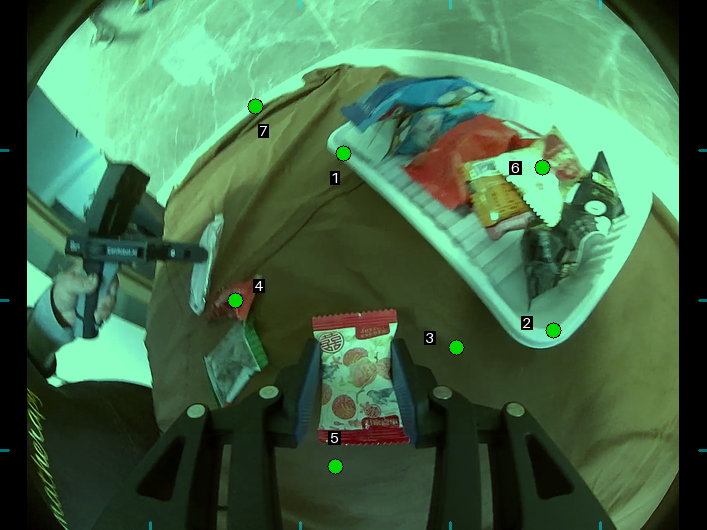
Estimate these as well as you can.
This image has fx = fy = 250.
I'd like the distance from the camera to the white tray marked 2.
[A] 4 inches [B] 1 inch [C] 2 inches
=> [A] 4 inches
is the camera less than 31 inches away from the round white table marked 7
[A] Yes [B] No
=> [A] Yes
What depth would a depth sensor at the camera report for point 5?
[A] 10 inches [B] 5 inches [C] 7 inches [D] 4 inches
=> [B] 5 inches
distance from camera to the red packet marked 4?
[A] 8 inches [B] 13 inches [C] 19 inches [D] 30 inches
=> [A] 8 inches
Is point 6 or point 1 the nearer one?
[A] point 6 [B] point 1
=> [A] point 6
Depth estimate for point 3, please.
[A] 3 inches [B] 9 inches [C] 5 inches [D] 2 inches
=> [C] 5 inches
